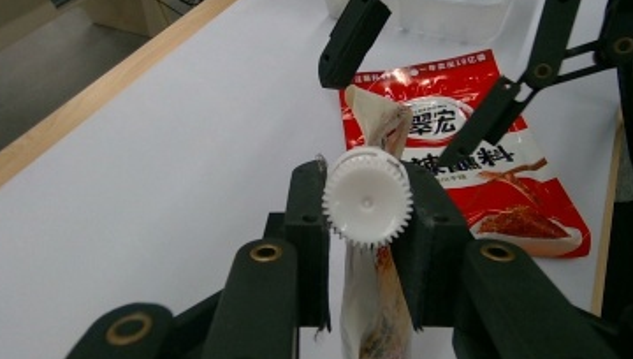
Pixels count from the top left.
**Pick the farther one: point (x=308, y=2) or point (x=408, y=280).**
point (x=308, y=2)

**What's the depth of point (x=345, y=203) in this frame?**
85 mm

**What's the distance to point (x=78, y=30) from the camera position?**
1860 mm

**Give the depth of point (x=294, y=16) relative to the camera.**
514 mm

